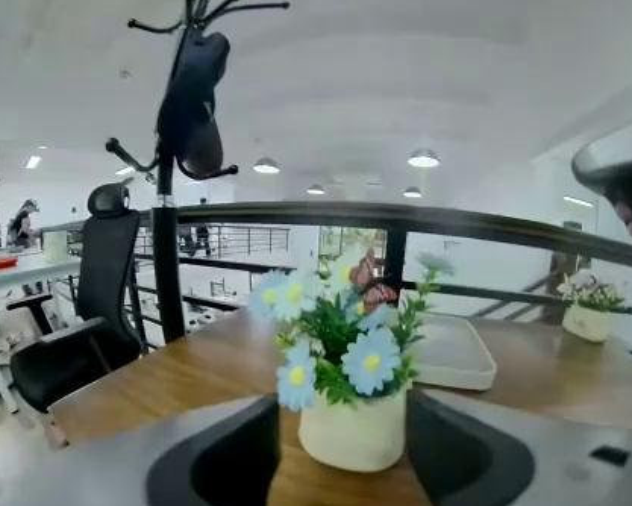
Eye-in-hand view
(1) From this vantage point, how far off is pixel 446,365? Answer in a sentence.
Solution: The estimated depth of pixel 446,365 from the camera is 276 mm.
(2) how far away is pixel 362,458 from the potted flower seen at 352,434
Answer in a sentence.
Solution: Measured in 3D, the distance from the potted flower seen at 352,434 to pixel 362,458 is 27 mm.
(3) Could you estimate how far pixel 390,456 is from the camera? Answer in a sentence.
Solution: The depth of pixel 390,456 is 138 mm.
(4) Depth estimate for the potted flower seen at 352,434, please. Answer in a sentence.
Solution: The potted flower seen at 352,434 has a depth from the camera of 139 mm.
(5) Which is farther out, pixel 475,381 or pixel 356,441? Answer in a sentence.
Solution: Between pixel 475,381 and pixel 356,441, the more distant from the lens is pixel 475,381.
